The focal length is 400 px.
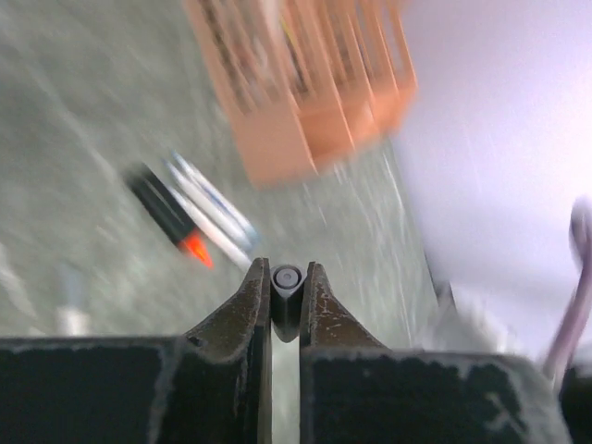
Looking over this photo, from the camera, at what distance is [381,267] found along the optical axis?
2.006ft

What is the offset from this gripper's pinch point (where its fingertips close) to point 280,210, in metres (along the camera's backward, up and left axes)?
(-0.312, 0.032, 0.017)

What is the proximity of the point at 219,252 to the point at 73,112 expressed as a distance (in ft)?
0.551

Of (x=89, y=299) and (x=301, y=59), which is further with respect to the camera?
(x=301, y=59)

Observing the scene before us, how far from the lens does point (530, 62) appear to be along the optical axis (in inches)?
23.08

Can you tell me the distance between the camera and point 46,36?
11.80 inches

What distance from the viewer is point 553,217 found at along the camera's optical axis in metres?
0.642

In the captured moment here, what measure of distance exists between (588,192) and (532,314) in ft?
0.818

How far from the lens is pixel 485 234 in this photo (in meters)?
0.722

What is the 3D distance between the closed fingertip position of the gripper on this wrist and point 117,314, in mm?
216

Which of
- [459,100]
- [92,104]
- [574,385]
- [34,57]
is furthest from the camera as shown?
[459,100]

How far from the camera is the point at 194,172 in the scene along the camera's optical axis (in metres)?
0.373

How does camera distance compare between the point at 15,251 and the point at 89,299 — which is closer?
the point at 15,251

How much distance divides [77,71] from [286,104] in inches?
6.69

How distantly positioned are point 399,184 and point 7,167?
22.47 inches

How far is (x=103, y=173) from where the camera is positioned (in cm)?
31.6

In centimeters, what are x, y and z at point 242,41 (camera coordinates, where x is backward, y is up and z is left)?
(-38.4, 17.3, 5.1)

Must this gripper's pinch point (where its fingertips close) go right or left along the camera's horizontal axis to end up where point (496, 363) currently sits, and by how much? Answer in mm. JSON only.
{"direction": "right", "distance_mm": 17}

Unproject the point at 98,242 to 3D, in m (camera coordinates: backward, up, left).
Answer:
(-0.306, -0.016, 0.149)

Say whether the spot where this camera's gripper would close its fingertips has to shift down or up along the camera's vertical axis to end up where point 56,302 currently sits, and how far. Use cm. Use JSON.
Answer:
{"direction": "down", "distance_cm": 3.8}

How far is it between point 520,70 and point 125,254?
24.08 inches

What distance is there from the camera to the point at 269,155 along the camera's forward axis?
405mm

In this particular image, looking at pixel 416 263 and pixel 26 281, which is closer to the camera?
pixel 26 281

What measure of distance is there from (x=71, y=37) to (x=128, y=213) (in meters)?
0.142

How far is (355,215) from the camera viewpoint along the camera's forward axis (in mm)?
579

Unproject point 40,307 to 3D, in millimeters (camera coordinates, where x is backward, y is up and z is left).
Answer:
(-272, -58, 172)

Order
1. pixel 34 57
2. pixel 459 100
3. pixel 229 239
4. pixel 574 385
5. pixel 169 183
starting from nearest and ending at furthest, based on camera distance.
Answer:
pixel 574 385, pixel 34 57, pixel 169 183, pixel 229 239, pixel 459 100
